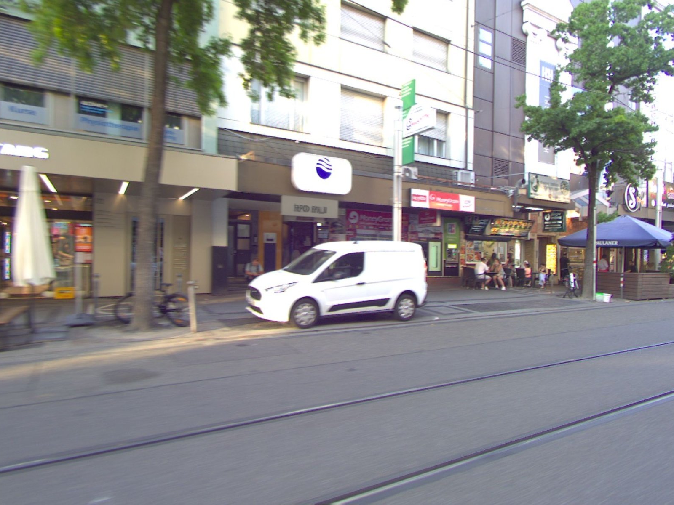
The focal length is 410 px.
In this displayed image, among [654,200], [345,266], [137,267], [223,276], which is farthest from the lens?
[654,200]

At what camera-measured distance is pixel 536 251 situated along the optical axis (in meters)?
22.8

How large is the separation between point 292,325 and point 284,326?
0.55ft

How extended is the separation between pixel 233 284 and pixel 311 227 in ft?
20.3

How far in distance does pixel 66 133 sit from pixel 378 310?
809cm

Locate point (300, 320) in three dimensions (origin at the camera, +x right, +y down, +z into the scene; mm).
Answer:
(-780, 1374, 8686)

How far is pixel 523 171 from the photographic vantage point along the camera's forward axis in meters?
20.7

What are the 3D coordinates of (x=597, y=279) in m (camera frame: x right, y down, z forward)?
(10.50, 1.05, 16.93)

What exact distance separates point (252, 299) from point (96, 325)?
121 inches

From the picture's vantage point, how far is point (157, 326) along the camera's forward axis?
8.09 m

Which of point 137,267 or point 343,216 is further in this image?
point 343,216

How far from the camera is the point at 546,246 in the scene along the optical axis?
73.1ft

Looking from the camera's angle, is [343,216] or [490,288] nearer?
[343,216]

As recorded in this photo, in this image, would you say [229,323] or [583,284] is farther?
[583,284]

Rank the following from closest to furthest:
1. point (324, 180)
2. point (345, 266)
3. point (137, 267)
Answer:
point (137, 267), point (345, 266), point (324, 180)

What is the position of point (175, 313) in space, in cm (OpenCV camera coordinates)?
(-338, 124, 863)

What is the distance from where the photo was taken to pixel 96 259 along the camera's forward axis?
36.6 ft

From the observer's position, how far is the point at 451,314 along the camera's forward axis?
1067 centimetres

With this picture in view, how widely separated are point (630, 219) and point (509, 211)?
15.7 feet

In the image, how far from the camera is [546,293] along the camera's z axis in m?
15.6

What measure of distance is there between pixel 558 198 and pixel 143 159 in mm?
16644

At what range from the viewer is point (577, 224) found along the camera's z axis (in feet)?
74.2

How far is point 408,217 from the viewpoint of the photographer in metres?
17.0
